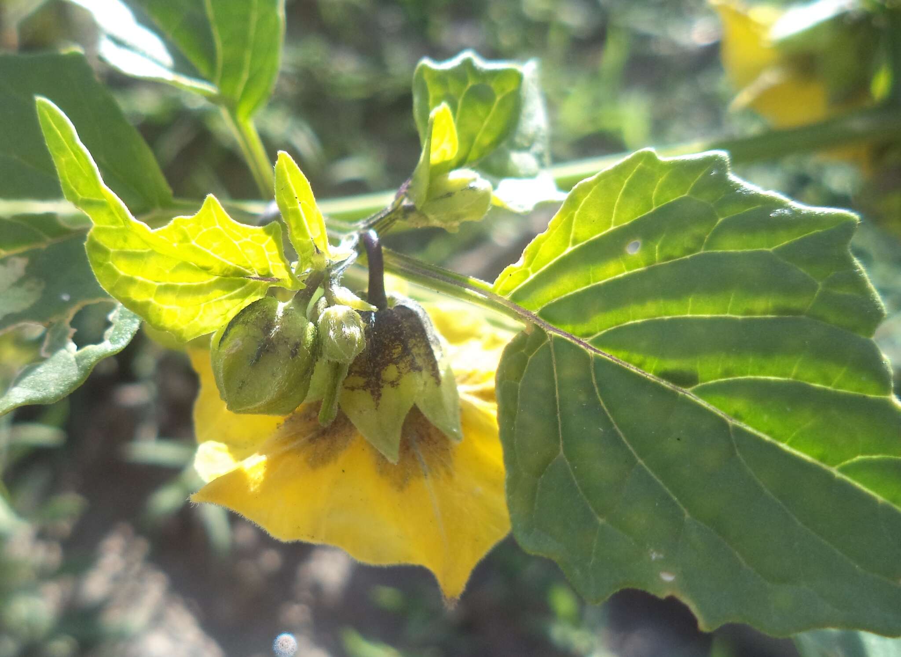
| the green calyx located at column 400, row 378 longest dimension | 1.5 centimeters |
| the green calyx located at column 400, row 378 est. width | 1.0 centimeters |
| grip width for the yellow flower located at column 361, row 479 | 2.8 centimeters |
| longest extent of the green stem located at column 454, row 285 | 1.6 centimeters |
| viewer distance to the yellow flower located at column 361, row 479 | 9.5 centimeters |
